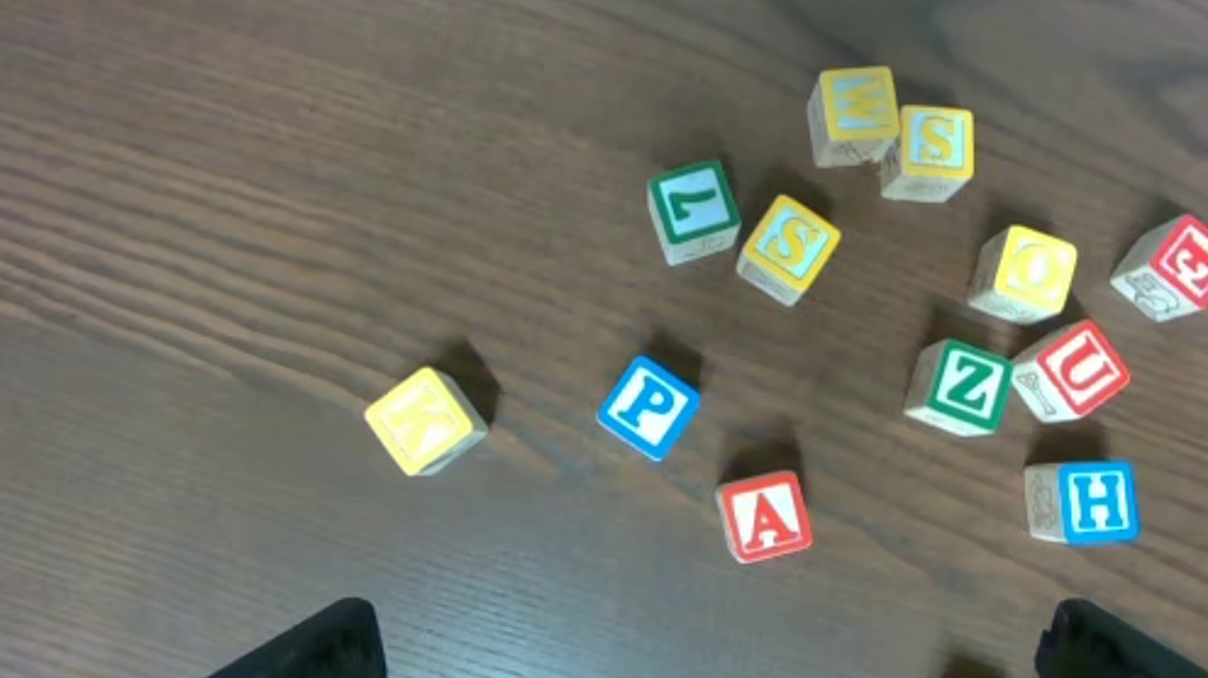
Please say whether the yellow cube at [789, 247] is narrow enough for gripper fingers that open to 10 mm. True or false?
false

right or left: to end up in the horizontal centre of the frame, which way does the yellow-topped cube at [855, 113] move?
left

To get to the yellow cube at [789, 247], does the yellow-topped cube at [855, 113] need to travel up or down in the frame?
down

Would moving the yellow cube at [789, 247] left or right bring it to the horizontal centre of the image?
left

